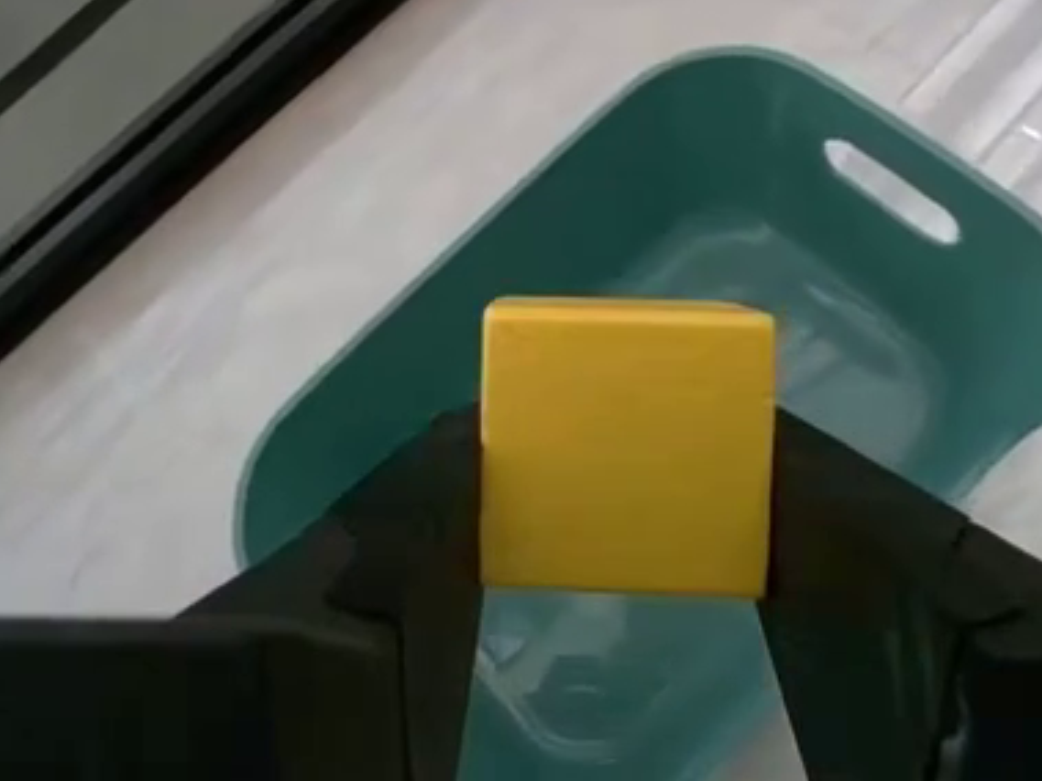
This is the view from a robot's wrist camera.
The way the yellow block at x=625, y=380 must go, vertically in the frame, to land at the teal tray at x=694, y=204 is up.
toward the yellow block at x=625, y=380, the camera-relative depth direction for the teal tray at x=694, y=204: closer
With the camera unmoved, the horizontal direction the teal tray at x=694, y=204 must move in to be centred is left.
